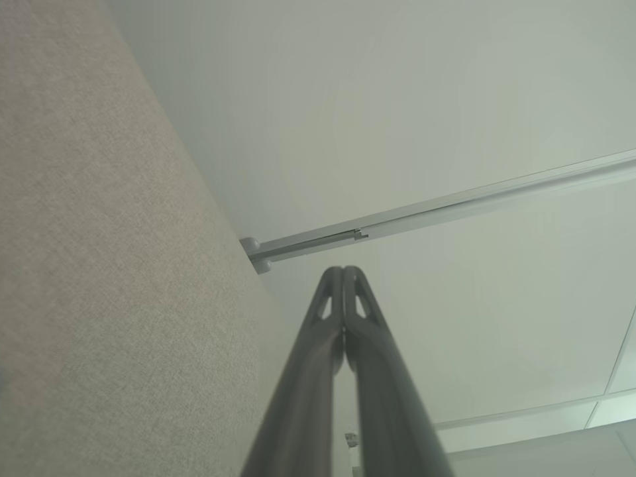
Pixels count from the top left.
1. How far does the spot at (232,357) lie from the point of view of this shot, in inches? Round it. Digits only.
11
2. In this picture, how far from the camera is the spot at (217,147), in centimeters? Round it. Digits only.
68
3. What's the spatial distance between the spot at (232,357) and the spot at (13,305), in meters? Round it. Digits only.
0.17
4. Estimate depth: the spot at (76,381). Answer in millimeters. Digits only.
156
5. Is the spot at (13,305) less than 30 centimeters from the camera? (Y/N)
Y
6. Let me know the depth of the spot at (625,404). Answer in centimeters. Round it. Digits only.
107
